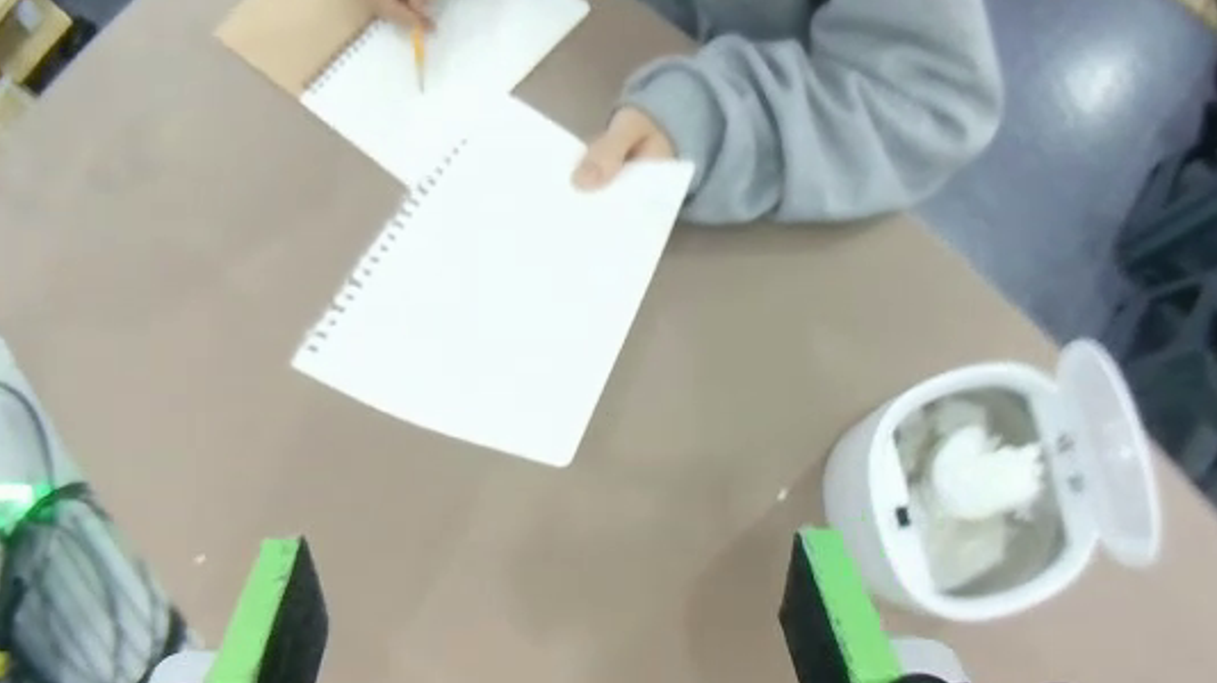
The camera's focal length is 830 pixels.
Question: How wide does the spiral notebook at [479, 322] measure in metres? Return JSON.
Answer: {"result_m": 0.134}

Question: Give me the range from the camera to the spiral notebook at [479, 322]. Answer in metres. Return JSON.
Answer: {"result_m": 0.392}

